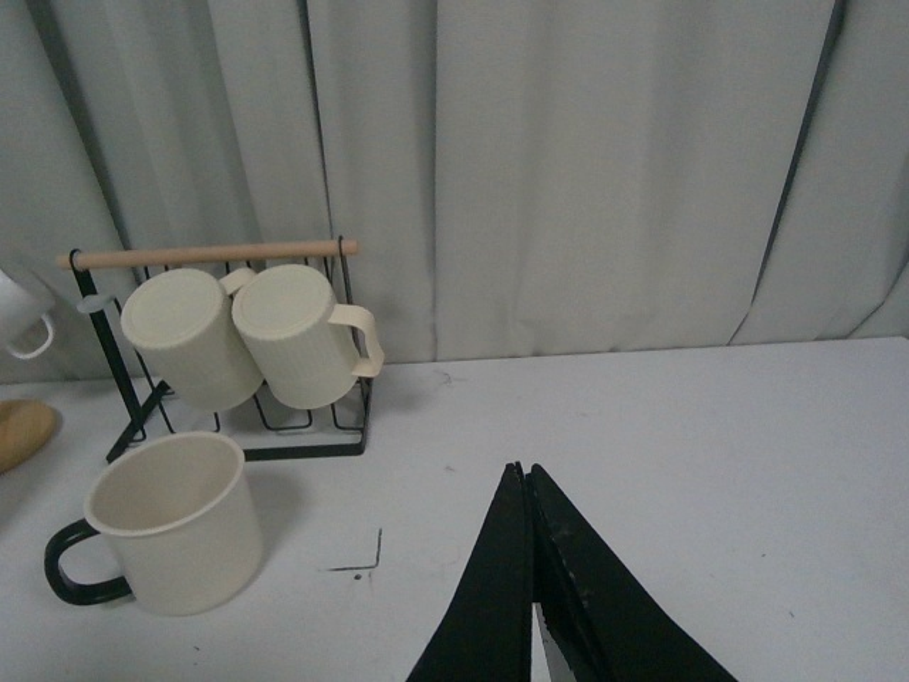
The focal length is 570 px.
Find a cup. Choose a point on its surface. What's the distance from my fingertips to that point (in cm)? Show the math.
Where the fingertips would meet: pixel (499, 475), depth ~ 10.0 cm
Cup: pixel (178, 524), depth ~ 32.9 cm
Ahead = object depth - fingertip depth = 32.9 - 10.0 = 22.9 cm
Right of the fingertips ~ -17.0 cm
Down from the fingertips ~ 8.1 cm
Total distance = sqrt(ahead**2 + right**2 + down**2) = sqrt(22.9**2 + (-17.0)**2 + 8.1**2) = 29.6 cm
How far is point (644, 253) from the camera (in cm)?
56.9
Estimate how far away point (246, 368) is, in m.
0.460
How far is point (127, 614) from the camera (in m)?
0.377
